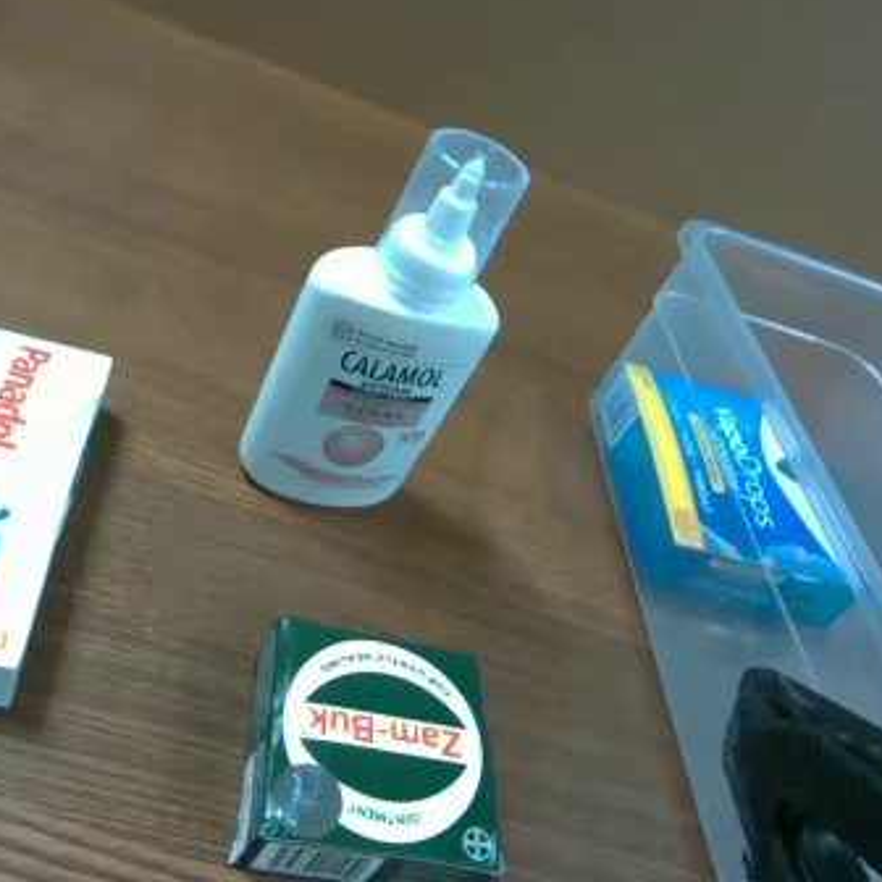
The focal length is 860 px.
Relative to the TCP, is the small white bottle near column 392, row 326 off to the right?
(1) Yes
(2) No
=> 1
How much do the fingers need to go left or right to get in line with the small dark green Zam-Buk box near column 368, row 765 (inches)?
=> right by 0.5 in
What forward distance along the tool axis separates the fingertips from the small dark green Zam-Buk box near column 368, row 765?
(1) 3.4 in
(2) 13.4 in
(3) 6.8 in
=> 1
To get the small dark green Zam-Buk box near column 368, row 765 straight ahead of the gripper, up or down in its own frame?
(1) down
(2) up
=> 1
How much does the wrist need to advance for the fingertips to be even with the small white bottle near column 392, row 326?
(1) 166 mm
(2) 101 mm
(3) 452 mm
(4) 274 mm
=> 1
